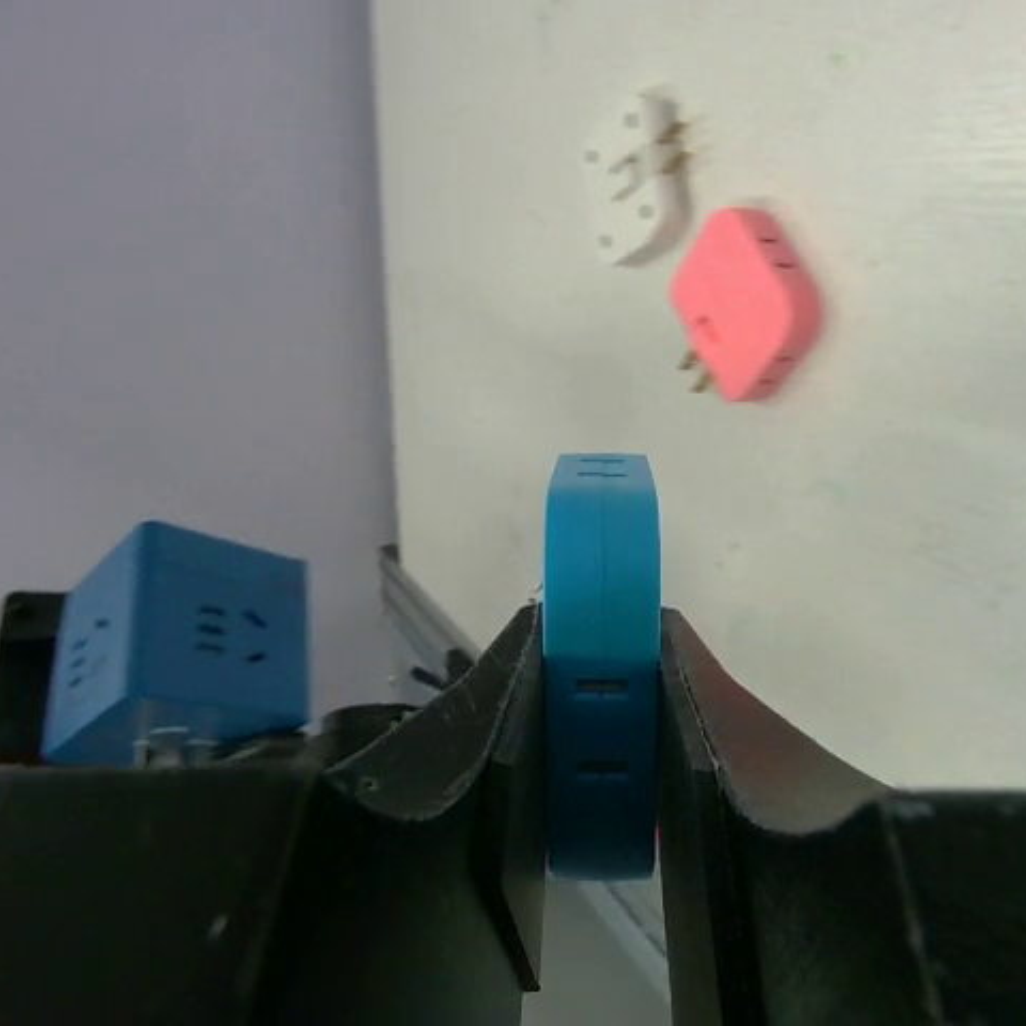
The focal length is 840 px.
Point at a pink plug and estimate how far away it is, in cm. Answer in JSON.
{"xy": [744, 293], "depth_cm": 31.2}
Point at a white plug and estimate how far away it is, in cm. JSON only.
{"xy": [633, 154], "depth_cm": 36.0}
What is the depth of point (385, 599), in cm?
85.2
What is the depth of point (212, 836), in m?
0.032
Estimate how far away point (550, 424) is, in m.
0.499
